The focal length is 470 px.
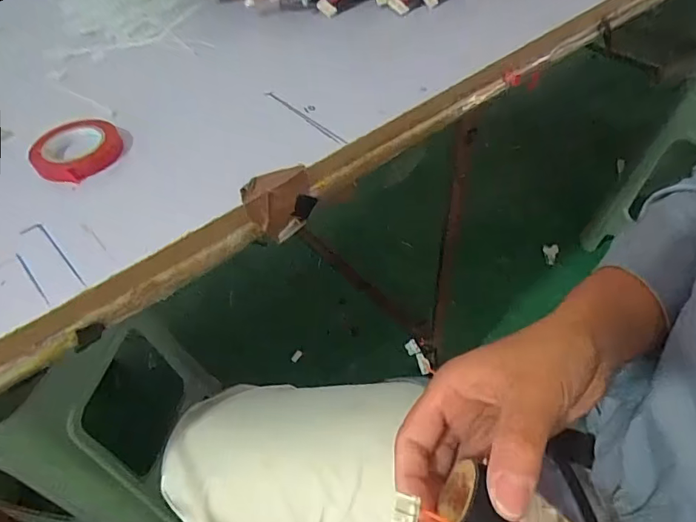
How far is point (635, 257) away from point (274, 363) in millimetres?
899

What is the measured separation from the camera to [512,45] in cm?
68.9

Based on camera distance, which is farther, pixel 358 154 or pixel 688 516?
pixel 358 154

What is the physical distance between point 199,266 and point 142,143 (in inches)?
13.88

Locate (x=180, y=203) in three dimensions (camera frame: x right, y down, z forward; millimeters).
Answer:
(-237, -81, 669)

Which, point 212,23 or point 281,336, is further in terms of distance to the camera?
point 281,336

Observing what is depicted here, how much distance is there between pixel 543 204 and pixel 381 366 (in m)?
0.719

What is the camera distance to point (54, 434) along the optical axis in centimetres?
66.1

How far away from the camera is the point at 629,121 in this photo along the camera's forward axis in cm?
133.0

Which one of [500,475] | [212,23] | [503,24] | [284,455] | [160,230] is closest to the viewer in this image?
[500,475]

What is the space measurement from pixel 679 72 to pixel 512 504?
4.275 feet

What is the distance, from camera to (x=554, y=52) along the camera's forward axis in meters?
0.447

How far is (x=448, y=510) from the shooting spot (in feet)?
0.765

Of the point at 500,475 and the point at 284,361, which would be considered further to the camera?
the point at 284,361

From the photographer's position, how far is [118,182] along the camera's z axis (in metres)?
0.628

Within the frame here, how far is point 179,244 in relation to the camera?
29.3 cm

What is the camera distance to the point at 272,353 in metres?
1.095

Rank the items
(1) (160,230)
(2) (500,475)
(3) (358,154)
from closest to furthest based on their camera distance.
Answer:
(2) (500,475) < (3) (358,154) < (1) (160,230)

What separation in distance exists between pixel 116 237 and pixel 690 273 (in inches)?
26.32

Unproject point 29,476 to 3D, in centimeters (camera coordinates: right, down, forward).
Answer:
(-44.2, 30.0, 65.9)

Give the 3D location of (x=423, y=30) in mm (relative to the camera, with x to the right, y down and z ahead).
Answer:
(86, -264, 543)

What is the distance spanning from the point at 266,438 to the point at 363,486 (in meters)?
0.093

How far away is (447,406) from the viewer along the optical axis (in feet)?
0.821
